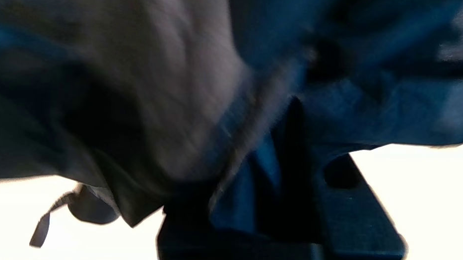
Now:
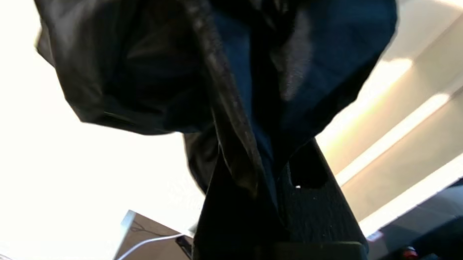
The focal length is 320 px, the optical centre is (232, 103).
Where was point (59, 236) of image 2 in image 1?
out of view
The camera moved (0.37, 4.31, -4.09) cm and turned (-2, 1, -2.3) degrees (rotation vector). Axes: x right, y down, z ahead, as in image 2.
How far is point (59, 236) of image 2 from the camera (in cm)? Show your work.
Match in image 1: out of view, so can't triangulate
Depth by eye ≈ 39.5 cm
